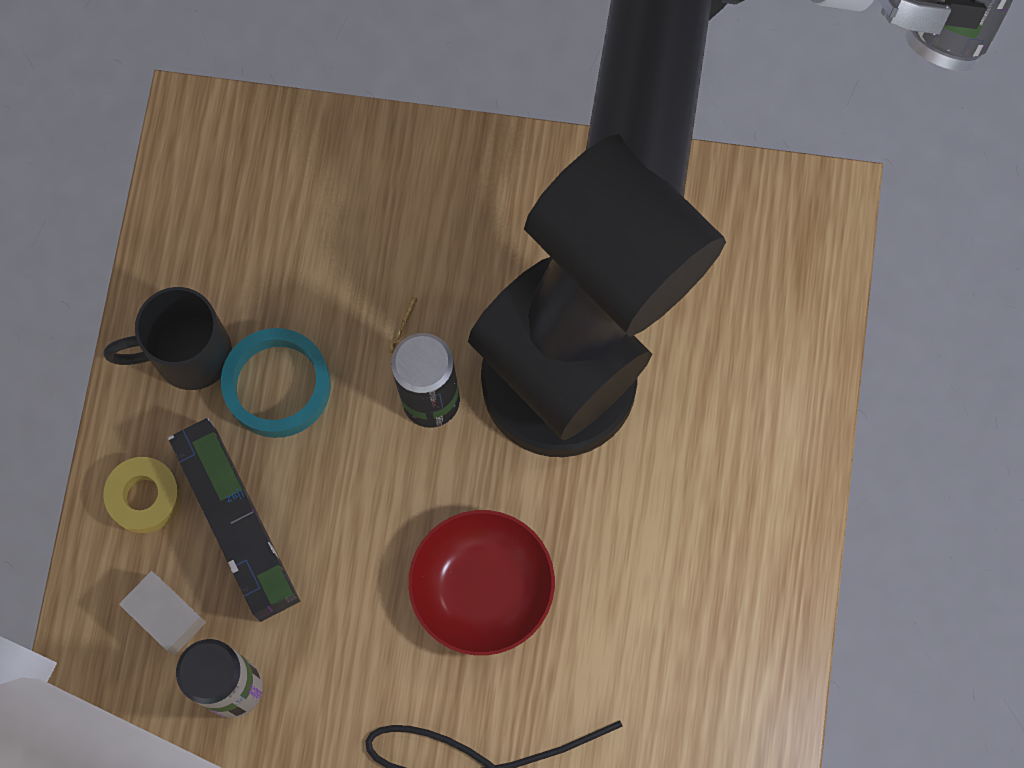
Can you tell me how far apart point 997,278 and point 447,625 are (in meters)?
1.372

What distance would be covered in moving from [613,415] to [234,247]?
395mm

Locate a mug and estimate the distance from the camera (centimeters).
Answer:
(177, 339), 176.1 centimeters

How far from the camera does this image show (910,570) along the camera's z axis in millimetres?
2651

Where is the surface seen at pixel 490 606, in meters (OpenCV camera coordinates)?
(-0.019, 0.198, 1.691)

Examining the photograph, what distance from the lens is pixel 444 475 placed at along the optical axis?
1.727 meters

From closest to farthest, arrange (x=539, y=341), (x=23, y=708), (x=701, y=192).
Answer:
(x=23, y=708)
(x=539, y=341)
(x=701, y=192)

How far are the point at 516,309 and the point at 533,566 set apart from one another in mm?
246

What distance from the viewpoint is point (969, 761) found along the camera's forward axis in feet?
8.470

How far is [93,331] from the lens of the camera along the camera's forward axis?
2764mm

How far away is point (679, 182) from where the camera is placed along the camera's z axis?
149.5cm

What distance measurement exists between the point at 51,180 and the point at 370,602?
4.443 feet

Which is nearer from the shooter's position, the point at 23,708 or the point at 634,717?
the point at 23,708

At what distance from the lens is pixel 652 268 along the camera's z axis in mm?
1435

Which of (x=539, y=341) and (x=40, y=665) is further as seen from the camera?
(x=539, y=341)

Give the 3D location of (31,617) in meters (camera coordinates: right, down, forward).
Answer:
(-0.672, 0.327, 2.657)

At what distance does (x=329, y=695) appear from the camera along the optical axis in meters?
1.677

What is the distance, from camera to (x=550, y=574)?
1.669 metres
